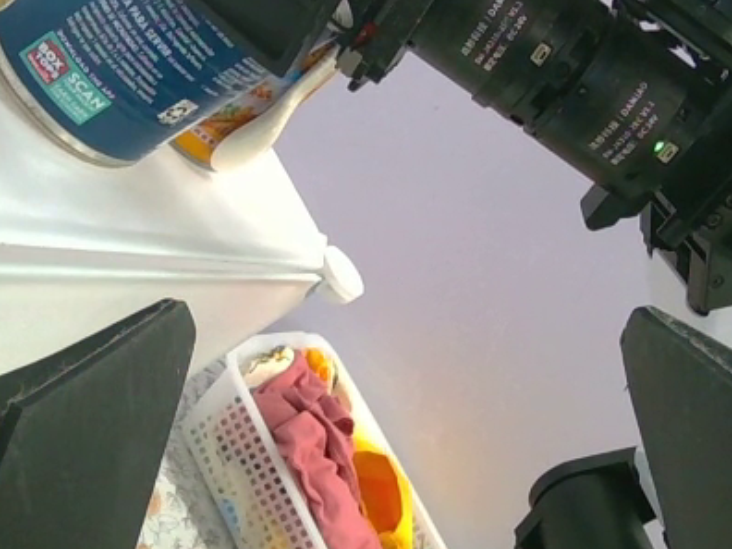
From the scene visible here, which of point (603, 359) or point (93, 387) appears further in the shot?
point (603, 359)

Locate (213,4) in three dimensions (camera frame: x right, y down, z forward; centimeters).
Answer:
(-4.7, -8.4, 22.2)

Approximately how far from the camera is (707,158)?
0.860ft

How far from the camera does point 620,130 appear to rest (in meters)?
0.251

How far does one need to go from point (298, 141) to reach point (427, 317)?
0.288 metres

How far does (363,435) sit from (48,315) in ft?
2.020

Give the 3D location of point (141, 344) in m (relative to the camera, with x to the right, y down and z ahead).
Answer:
(-0.039, 0.012, 0.129)

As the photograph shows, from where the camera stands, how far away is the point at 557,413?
856 millimetres

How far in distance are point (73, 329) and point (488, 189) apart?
656mm

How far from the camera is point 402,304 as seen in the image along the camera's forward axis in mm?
914

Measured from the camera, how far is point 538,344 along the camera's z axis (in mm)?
862

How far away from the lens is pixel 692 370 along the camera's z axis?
0.111 metres

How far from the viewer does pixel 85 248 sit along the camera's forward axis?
24.2 cm

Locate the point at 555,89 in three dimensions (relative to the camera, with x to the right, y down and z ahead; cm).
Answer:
(6.8, -6.6, 25.0)

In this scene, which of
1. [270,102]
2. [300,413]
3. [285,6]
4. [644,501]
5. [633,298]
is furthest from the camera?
[633,298]

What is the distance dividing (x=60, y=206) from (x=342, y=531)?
50.9 centimetres

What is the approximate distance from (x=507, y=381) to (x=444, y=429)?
9.9 cm

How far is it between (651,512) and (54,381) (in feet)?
1.414

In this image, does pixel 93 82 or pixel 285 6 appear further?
pixel 93 82

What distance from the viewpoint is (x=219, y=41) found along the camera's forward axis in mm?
257

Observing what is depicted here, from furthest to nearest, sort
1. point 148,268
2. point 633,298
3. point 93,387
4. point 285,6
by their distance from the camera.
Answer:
point 633,298 > point 148,268 > point 285,6 > point 93,387

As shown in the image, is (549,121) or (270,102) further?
(270,102)

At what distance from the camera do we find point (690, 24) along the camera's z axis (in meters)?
0.235
